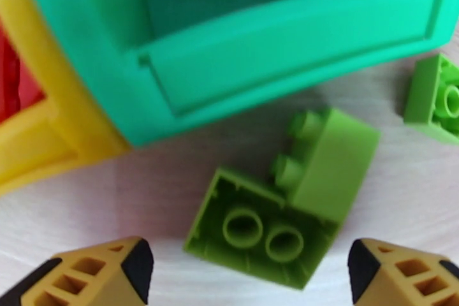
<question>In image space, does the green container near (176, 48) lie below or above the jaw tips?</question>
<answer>Above</answer>
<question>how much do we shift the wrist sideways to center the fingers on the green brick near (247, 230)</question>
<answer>Left by 0.3 cm</answer>
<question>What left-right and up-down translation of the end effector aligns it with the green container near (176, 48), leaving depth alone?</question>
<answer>Left by 1.8 cm, up by 7.3 cm</answer>
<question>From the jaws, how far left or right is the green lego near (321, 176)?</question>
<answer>Right by 1.9 cm</answer>
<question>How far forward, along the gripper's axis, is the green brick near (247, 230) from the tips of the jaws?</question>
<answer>About 0.5 cm</answer>
